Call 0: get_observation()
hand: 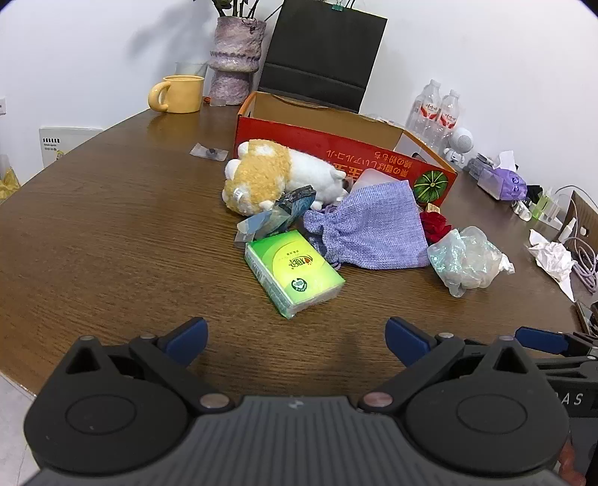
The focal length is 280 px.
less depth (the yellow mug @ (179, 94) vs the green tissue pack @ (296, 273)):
green tissue pack
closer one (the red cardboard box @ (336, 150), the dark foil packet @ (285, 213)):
dark foil packet
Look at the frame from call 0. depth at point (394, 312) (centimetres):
21.9
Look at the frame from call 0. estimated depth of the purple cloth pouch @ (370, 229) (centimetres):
26.9
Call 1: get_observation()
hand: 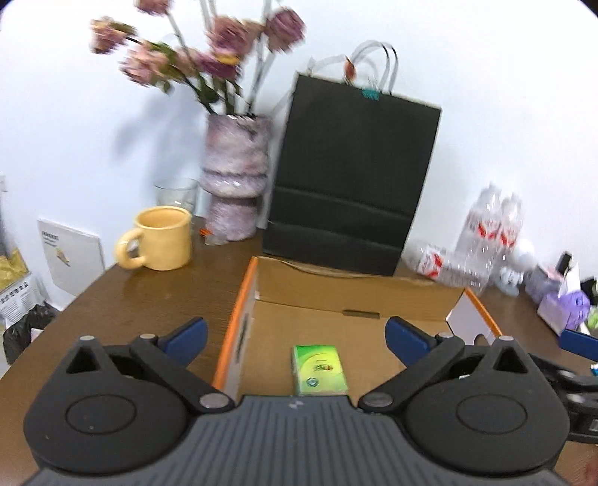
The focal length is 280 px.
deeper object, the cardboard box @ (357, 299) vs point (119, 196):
point (119, 196)
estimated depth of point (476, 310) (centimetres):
34.3
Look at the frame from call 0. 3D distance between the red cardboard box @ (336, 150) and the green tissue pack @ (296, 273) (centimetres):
21.0
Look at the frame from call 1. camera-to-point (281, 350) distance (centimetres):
32.4
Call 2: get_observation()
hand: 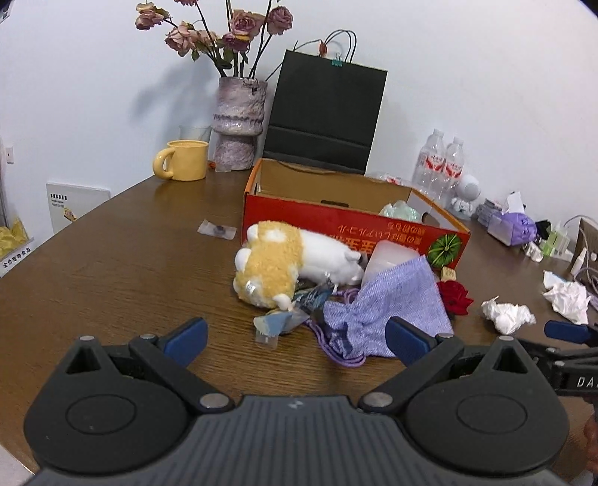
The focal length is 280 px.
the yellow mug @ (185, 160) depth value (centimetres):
53.1
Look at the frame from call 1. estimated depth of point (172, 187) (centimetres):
46.7
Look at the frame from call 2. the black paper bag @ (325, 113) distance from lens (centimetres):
60.5
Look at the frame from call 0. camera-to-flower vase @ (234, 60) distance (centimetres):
54.8
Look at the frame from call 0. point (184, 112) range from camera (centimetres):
51.7
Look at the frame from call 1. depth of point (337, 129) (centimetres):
42.5
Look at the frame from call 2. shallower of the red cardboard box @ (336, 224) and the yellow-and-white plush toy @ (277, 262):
yellow-and-white plush toy
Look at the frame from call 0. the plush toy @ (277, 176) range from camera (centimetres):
25.6
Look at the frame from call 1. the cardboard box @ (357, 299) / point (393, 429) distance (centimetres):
35.1
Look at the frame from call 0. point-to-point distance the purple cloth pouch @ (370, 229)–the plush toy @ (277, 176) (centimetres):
10.4
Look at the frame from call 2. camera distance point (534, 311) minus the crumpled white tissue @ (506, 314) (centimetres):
6.9
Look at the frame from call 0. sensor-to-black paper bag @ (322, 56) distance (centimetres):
54.6
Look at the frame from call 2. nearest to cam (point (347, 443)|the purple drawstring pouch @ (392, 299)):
point (347, 443)
